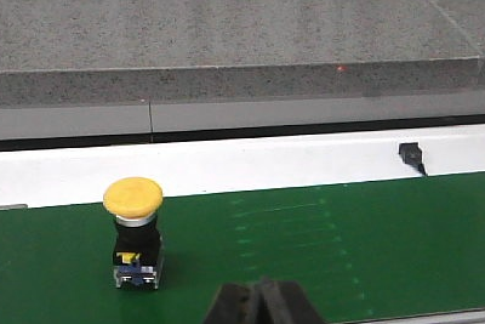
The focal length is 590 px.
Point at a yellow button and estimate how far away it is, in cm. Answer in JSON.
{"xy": [131, 197], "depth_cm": 37.6}
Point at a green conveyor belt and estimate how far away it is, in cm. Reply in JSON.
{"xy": [5, 285], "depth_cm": 41.7}
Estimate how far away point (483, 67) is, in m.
0.682
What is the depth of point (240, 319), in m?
0.099
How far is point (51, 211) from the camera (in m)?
0.477
